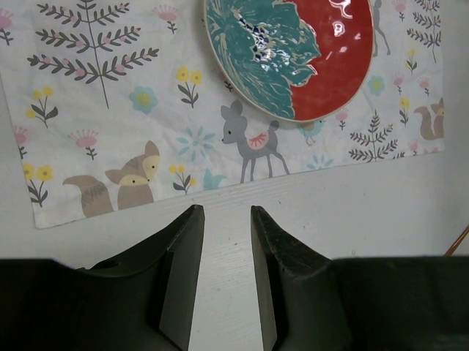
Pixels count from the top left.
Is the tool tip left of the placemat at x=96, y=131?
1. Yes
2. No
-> 2
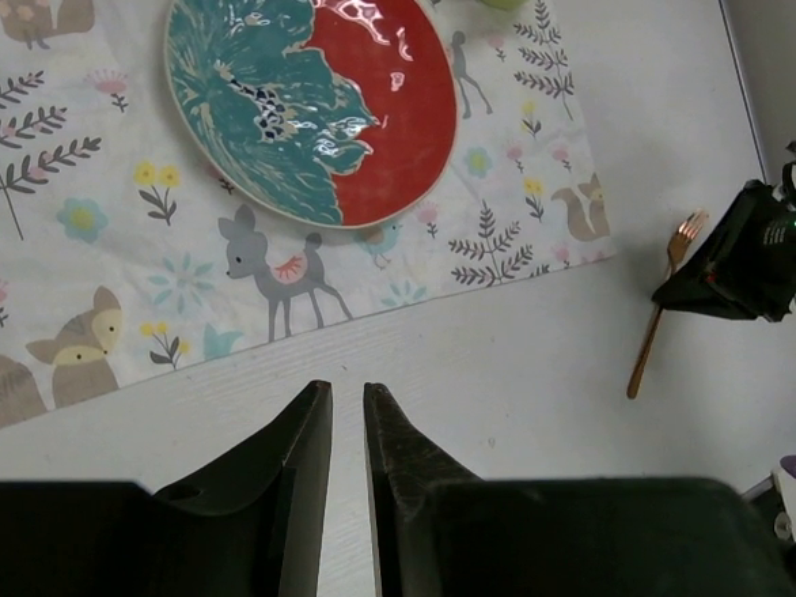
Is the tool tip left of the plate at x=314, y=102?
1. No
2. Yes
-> 1
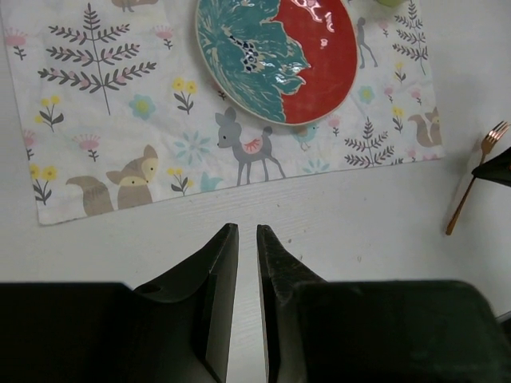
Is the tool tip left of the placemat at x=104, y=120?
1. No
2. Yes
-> 1
